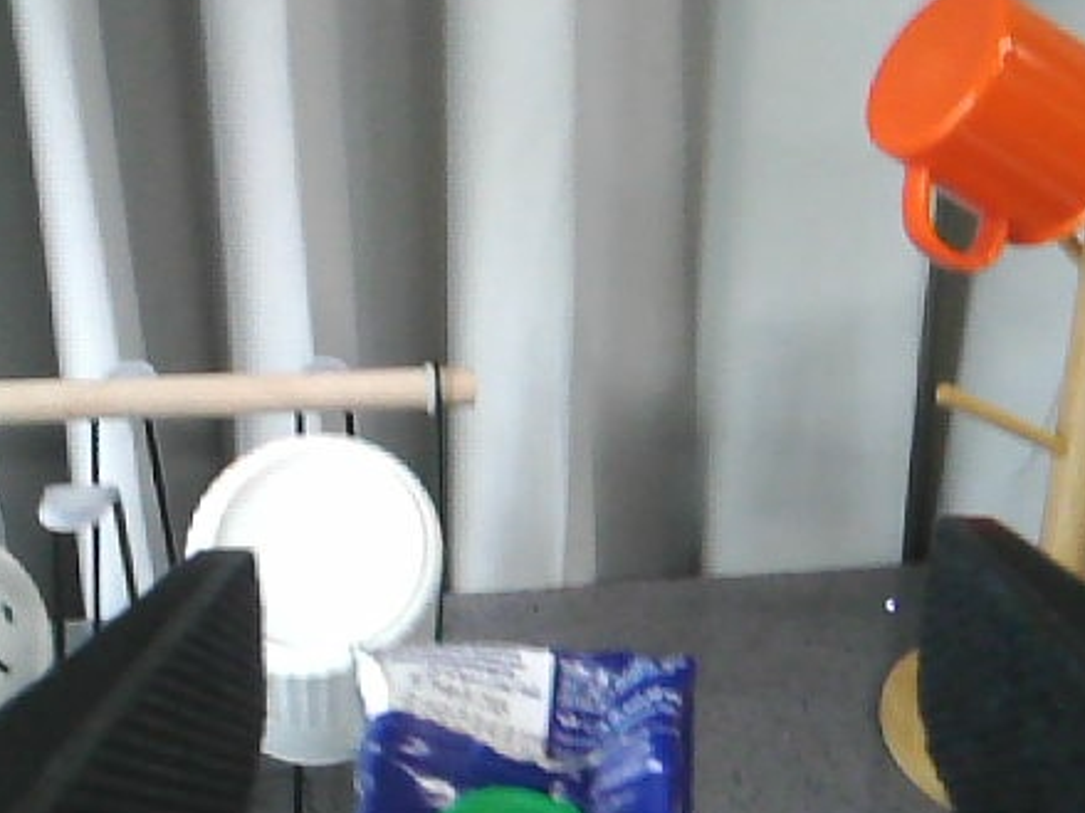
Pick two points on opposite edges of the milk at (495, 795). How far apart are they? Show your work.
Real size ≈ 5.6 cm
Edge pixels: (362, 795), (690, 795)
Size in the image = 690 - 362 = 328 px
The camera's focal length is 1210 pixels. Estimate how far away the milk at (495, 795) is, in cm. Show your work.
Depth = focal length * real size / size in the image = 1210 * 5.6 / 328 = 20.7 cm
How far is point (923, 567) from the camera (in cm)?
65.9
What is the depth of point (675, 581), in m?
0.65
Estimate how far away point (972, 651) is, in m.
0.10
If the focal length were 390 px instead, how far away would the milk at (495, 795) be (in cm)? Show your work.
Depth = focal length * real size / size in the image = 390 * 5.6 / 328 = 6.7 cm
